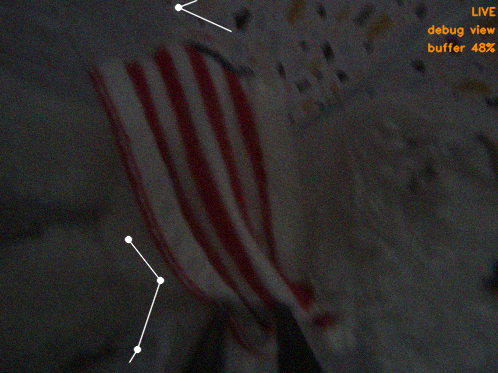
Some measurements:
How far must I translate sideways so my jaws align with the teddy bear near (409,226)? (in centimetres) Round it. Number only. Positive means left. -5
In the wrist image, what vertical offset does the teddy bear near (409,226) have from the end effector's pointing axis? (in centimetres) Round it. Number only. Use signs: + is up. +5
